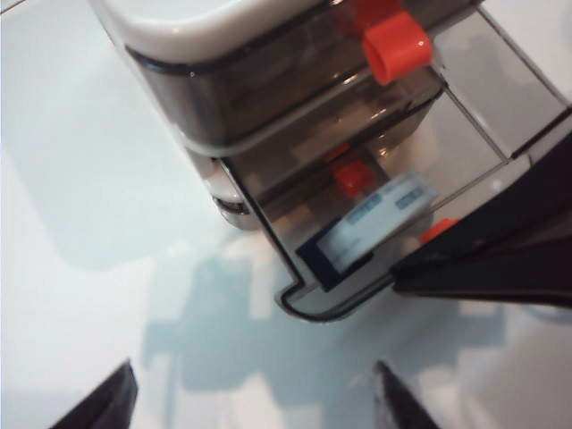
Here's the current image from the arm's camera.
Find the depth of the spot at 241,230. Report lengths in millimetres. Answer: 233 mm
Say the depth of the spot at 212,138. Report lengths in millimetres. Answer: 123 mm
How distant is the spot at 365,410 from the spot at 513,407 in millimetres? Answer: 75 mm
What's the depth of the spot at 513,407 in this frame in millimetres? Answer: 207 mm
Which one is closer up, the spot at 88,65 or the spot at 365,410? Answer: the spot at 365,410
